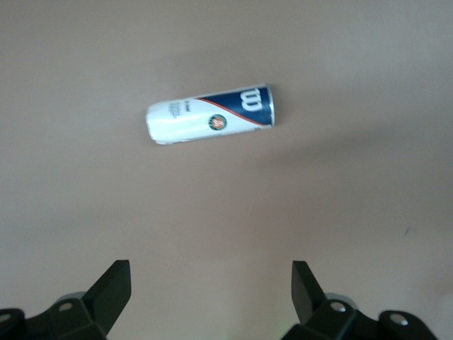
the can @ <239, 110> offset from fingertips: 27 mm to the right, then 138 mm up, then 290 mm forward
